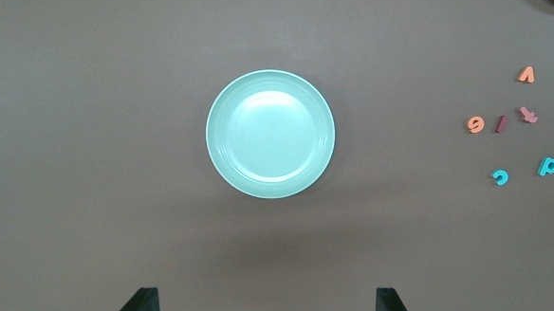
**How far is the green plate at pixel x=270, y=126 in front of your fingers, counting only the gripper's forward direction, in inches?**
16.7 inches.

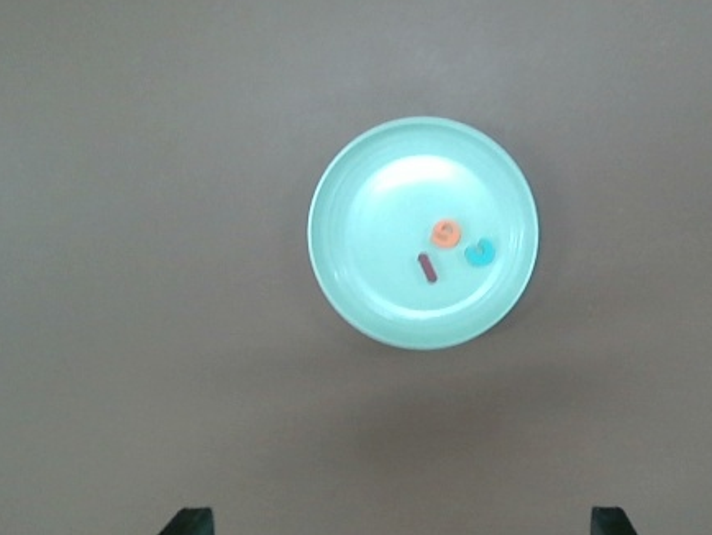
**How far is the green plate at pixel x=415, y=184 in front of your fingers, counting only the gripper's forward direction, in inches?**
15.9 inches.

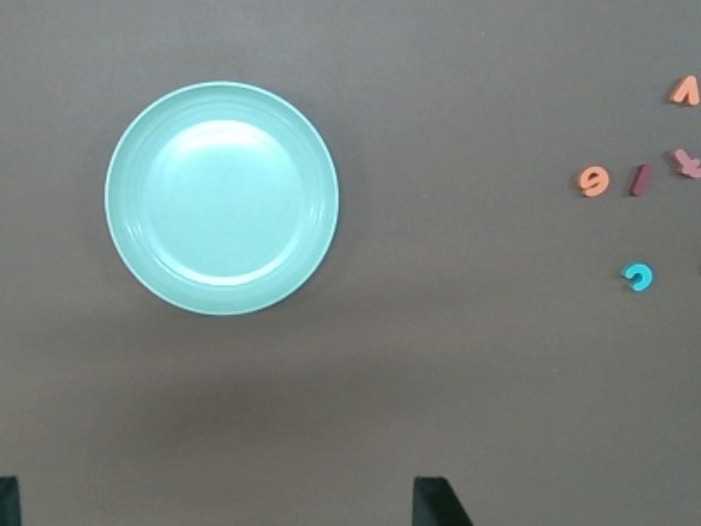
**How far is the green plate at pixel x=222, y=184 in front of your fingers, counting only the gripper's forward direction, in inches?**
16.7 inches.

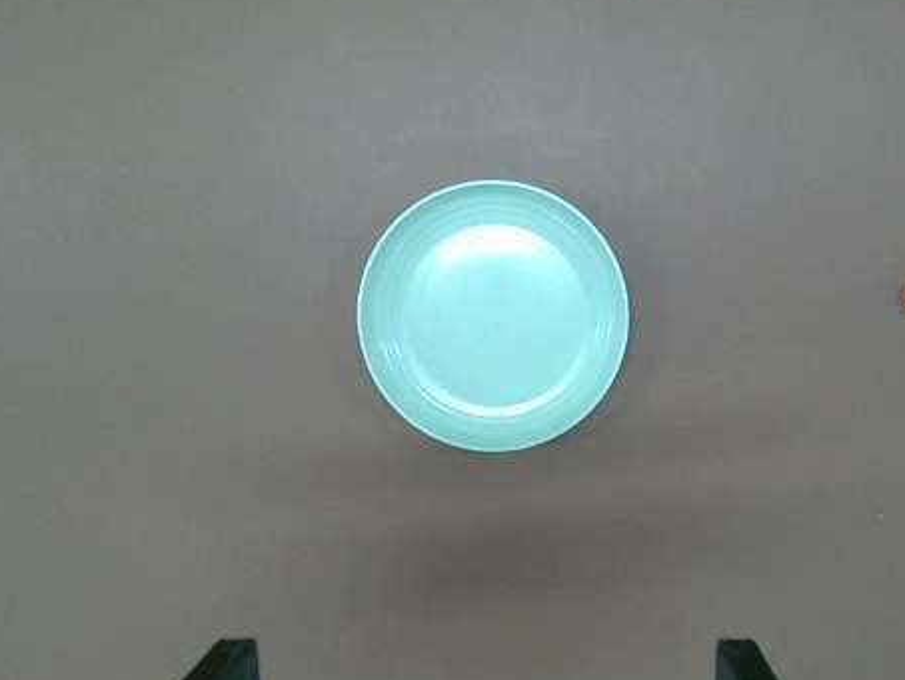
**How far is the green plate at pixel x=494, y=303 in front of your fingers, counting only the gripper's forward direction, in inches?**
16.7 inches.

